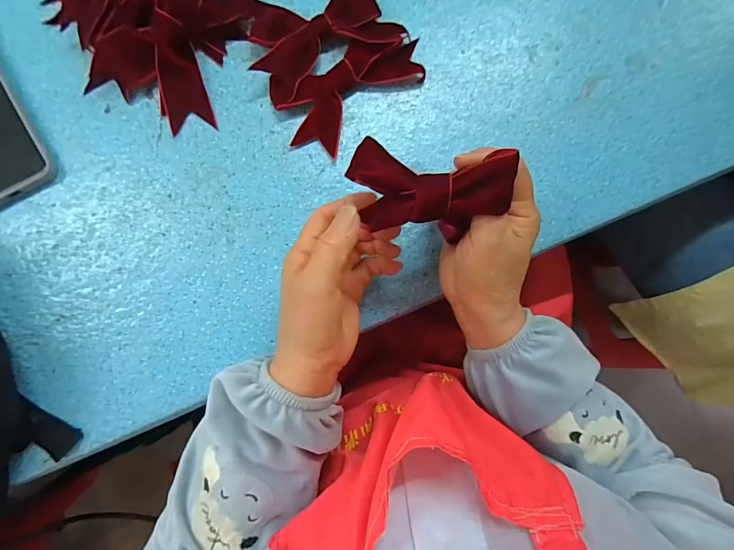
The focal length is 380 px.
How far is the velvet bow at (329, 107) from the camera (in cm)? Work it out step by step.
Opposite edges: (273, 106), (418, 41)
Physical size ≈ 14.1 cm
Apparent size = sqrt((418 - 273)^2 + (106 - 41)^2) = 159 px
Distance = focal length * physical size / apparent size = 380 * 14.1 / 159 = 33.7 cm
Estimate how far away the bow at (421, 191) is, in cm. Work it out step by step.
Opposite edges: (345, 176), (513, 190)
Physical size ≈ 11.1 cm
Apparent size = sqrt((513 - 345)^2 + (190 - 176)^2) = 169 px
Distance = focal length * physical size / apparent size = 380 * 11.1 / 169 = 25.0 cm
